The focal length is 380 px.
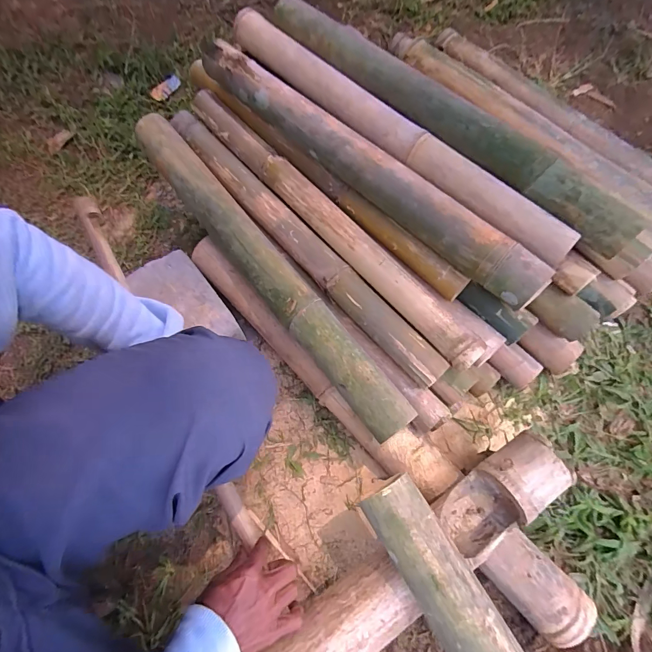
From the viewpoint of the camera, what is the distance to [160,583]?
56.4 centimetres

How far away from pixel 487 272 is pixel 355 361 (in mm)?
214

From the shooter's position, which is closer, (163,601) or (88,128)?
(163,601)

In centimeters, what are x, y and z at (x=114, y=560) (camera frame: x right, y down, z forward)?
(-34.1, 37.7, 57.1)

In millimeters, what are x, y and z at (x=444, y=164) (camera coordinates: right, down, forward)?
(174, -239, 585)

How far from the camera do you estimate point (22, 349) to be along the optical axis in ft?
2.303

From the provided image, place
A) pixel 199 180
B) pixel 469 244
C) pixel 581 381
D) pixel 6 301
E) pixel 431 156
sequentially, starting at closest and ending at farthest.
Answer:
pixel 6 301 → pixel 469 244 → pixel 431 156 → pixel 199 180 → pixel 581 381

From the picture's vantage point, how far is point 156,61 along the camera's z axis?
1.042m

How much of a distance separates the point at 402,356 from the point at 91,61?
4.008 feet

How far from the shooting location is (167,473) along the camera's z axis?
26.7 centimetres

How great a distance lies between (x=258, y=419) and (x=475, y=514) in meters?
0.440

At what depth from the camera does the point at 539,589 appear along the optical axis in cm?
54.6

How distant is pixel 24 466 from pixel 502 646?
486 mm

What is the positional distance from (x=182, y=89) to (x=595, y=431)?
1232 millimetres

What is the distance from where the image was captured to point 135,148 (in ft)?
2.973

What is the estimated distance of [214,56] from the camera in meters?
0.709

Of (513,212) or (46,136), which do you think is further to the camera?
(46,136)

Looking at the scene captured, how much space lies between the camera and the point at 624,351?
760 mm

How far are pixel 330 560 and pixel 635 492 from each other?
21.31 inches

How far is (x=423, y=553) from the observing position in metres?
0.414

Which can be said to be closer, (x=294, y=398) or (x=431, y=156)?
(x=431, y=156)

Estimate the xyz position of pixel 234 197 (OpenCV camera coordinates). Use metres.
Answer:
(-0.167, -0.231, 0.684)

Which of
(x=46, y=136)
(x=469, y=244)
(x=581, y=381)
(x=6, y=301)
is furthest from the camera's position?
(x=46, y=136)
